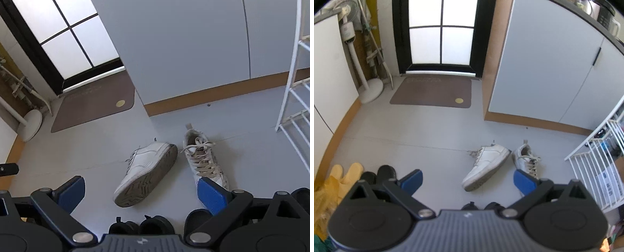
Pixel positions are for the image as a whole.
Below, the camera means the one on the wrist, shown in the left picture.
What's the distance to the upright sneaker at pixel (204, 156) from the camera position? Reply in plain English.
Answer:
The range from the camera to the upright sneaker at pixel (204, 156) is 24.2 inches.
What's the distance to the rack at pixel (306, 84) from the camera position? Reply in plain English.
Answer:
The range from the camera to the rack at pixel (306, 84) is 20.1 inches.
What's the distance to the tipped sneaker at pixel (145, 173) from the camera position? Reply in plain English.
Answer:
The range from the camera to the tipped sneaker at pixel (145, 173) is 25.3 inches.
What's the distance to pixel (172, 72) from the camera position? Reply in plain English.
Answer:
The range from the camera to pixel (172, 72) is 29.7 inches.
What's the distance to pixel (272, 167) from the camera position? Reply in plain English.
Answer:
The range from the camera to pixel (272, 167) is 23.1 inches.
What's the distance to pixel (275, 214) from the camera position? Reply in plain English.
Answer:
The range from the camera to pixel (275, 214) is 2.5 inches.
